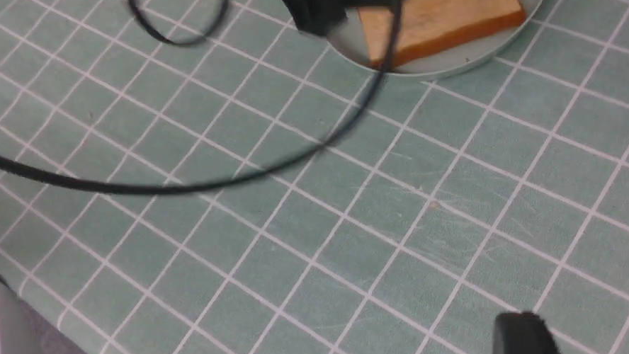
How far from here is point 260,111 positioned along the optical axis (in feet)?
1.707

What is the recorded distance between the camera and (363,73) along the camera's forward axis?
504mm

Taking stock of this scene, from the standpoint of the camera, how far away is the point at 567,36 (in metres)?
0.461

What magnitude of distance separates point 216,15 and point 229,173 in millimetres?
163

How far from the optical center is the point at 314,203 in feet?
1.529

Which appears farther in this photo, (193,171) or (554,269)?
(193,171)

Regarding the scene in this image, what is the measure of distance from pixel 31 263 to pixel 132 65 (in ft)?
0.621

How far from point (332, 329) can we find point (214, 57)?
0.266 m

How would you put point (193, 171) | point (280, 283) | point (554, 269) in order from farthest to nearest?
point (193, 171) → point (280, 283) → point (554, 269)

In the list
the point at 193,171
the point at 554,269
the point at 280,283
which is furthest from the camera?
the point at 193,171

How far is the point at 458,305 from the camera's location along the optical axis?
15.69 inches

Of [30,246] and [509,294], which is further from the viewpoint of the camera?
[30,246]

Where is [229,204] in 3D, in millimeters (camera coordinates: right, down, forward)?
(-63, 21, 489)

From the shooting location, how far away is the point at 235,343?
1.435ft

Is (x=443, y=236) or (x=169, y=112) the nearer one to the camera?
(x=443, y=236)

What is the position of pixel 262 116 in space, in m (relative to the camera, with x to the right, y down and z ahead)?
(-0.041, -0.048, 0.517)

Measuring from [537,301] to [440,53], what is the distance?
0.667 feet

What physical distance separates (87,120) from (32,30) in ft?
0.469

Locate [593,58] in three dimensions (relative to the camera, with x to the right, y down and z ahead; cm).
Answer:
(19.7, -8.4, 44.7)

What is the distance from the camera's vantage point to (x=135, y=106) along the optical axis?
56.6 cm

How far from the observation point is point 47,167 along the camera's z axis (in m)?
0.566

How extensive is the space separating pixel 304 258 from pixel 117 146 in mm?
205

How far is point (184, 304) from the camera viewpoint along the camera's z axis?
46.4 centimetres
